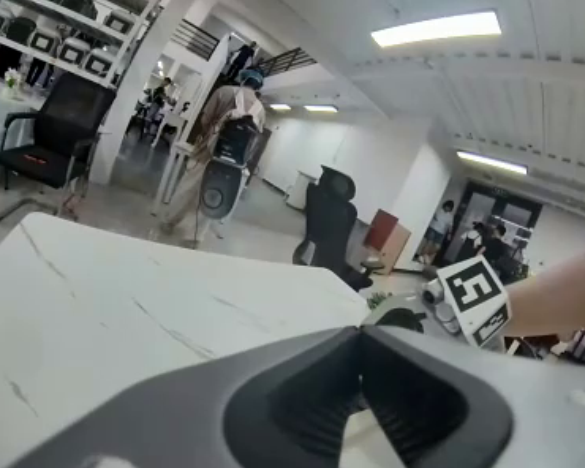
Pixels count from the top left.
- Where along the depth axis is the surface at (459,136), counting from the camera? [m] Return JSON.
- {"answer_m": 3.37}
- Which of the surface at (415,266) and the surface at (446,41) is the camera farther from? Return JSON.
- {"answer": "surface at (415,266)"}
- I'd like to know which is nearer the camera: the surface at (157,353) or the surface at (418,144). Return JSON.
- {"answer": "surface at (157,353)"}
- How far from the camera would you say the surface at (402,231) is? [m] Return JSON.
- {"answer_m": 3.64}
- The surface at (302,15) — depth? [m] Return JSON.
- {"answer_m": 2.38}
- Checking: how far is the surface at (418,144) from the surface at (402,231)? [m] Return JSON.
- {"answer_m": 1.50}
